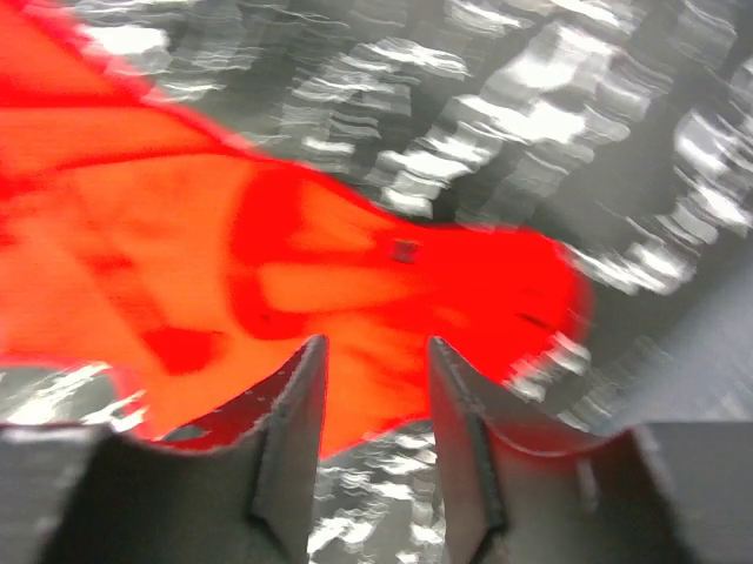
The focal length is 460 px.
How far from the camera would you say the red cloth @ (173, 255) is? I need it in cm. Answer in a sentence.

In this image, the depth of the red cloth is roughly 25.5 centimetres.

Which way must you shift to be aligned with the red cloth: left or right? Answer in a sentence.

The lateral correction needed for the red cloth is to the left.

